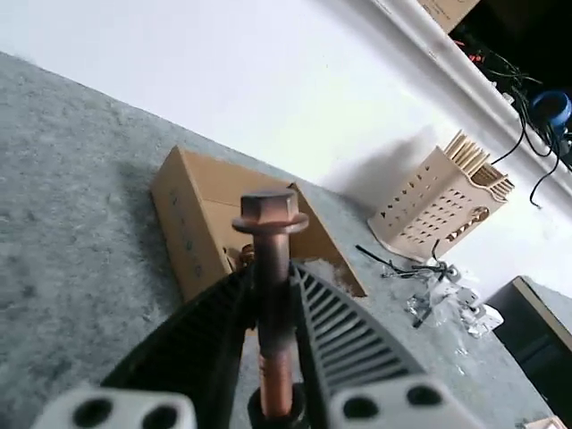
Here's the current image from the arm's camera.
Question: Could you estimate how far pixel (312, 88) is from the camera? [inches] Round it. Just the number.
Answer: 20

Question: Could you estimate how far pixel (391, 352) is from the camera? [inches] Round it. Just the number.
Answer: 4

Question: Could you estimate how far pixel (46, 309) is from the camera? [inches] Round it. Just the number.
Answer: 8

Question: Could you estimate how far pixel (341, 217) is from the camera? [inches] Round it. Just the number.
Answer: 23

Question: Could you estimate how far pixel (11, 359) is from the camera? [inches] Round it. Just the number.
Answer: 7

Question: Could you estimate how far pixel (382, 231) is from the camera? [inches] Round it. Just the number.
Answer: 24

